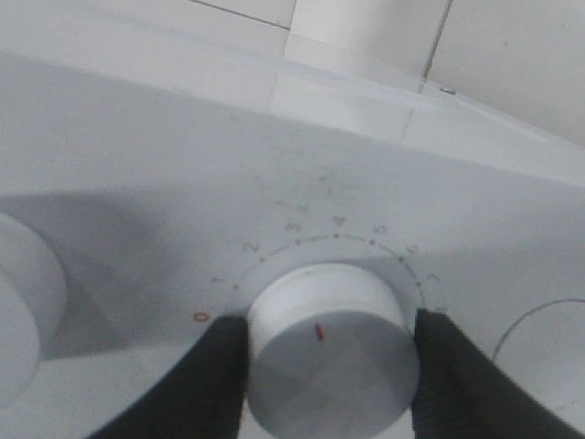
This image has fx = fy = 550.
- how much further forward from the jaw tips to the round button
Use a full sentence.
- The fingertips would draw level with the round button after a forward move of 1.9 centimeters.
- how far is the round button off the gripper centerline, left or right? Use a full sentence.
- The left-right offset of the round button with respect to the end effector is 6.0 centimeters to the right.
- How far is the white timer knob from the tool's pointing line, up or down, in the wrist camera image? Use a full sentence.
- The gripper's vertical error to the white timer knob, expressed in its own frame, is 0.8 centimeters up.
